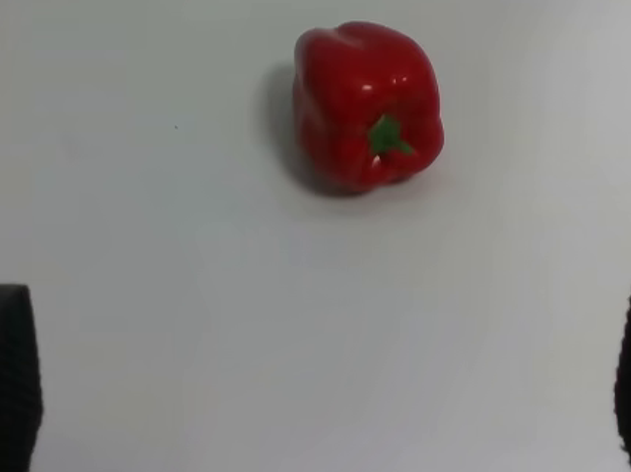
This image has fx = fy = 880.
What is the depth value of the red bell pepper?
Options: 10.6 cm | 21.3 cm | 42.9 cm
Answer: 42.9 cm
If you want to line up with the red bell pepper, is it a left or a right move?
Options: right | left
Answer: right
